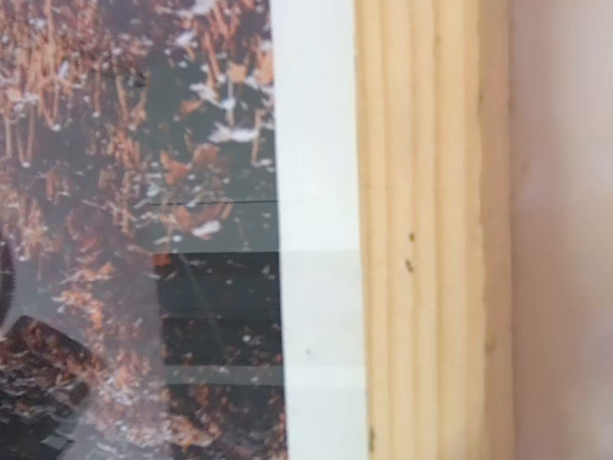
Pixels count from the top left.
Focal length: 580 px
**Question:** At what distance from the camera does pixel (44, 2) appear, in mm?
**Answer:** It's about 137 millimetres away.

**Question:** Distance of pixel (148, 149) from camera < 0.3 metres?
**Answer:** Yep

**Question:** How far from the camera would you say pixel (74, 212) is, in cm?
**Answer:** Looks like 13.6 centimetres.

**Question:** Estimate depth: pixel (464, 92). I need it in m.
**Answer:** It's roughly 0.076 metres from the lens.

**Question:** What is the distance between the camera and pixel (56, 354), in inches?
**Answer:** Somewhere near 5.6 inches.

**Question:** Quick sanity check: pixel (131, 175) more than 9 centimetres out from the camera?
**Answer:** Yep

